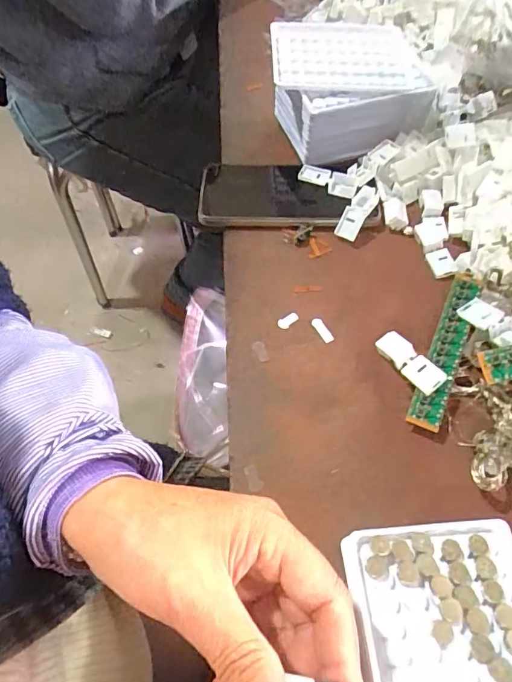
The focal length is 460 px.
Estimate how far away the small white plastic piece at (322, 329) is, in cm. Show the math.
Edges: (313, 318), (331, 342)
Physical size ≈ 2.4 cm
Apparent size = √((331 − 313)² + (342 − 318)²) = 30 px
Distance from the camera = focal length × physical size ÷ apparent size = 460 × 2.4 ÷ 30 = 36.8 cm
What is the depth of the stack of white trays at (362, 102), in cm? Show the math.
Edges: (275, 93), (435, 93)
Physical size ≈ 16.4 cm
Apparent size = 435 − 275 = 160 px
Distance from the camera = focal length × physical size ÷ apparent size = 460 × 16.4 ÷ 160 = 47.1 cm
